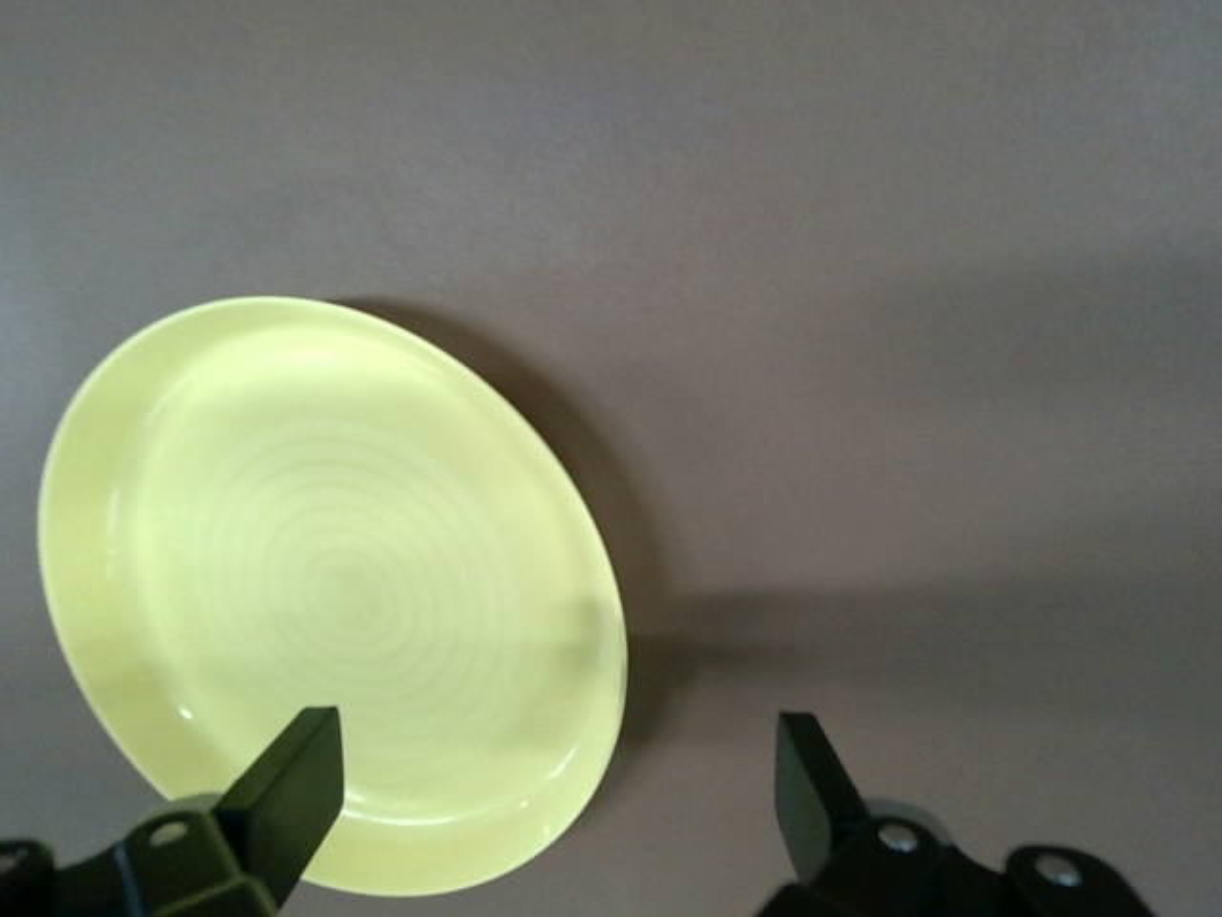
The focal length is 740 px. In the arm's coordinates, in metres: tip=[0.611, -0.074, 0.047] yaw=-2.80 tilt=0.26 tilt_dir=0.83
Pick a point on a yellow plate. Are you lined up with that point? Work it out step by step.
Yellow plate: pixel (298, 511)
Where the gripper would land: (604, 655)
Offset right in the image ≈ -0.094 m
Offset up in the image ≈ 0.031 m
Image right, in the arm's axes = (cos(yaw), sin(yaw)) = (cos(-2.80), sin(-2.80)) = (-0.942, -0.335)
Image up, in the arm's axes = (-sin(yaw), cos(yaw)) = (0.335, -0.942)
Move = offset right · image right + offset up · image up = -0.094 · (-0.942, -0.335) + 0.031 · (0.335, -0.942) = (0.099, 0.002) m
Goal = tip + move = (0.611, -0.074) + (0.099, 0.002) = (0.710, -0.072) m
Distance to move = √(0.099² + 0.002²) = 0.099 m
Lined up (within 0.02 m)? 0.099 ≥ 0.02, so no
